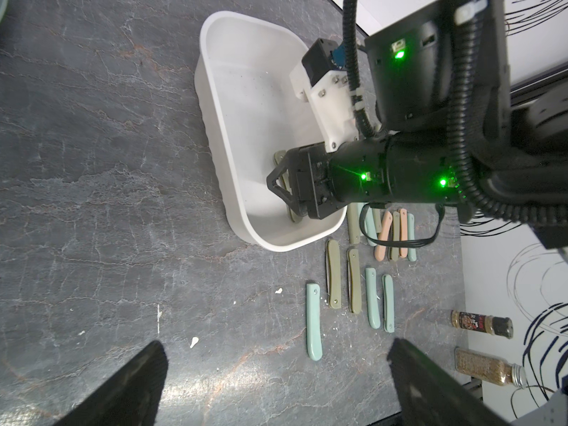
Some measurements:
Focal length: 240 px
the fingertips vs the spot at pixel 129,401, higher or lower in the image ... Higher
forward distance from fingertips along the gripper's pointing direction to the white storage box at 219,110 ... 180 mm
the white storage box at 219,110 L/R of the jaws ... Left
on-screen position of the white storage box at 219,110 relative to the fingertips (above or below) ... Above
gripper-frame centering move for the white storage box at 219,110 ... Left by 54 mm, up by 69 mm
